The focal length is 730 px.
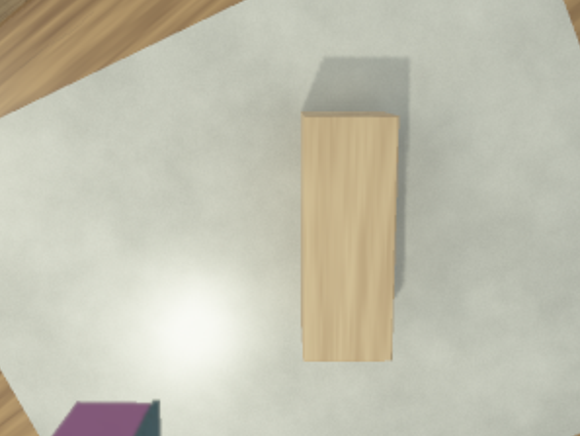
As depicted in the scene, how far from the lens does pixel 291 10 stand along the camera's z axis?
318mm

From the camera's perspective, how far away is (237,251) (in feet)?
1.104

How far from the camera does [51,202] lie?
33.2cm

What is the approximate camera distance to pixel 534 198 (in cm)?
33.3

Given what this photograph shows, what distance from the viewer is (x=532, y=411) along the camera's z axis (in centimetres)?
35.2

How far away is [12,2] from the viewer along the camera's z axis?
1046mm

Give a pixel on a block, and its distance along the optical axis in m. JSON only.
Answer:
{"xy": [348, 235], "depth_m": 0.285}

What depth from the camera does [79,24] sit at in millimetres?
318

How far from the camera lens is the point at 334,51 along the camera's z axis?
1.053ft
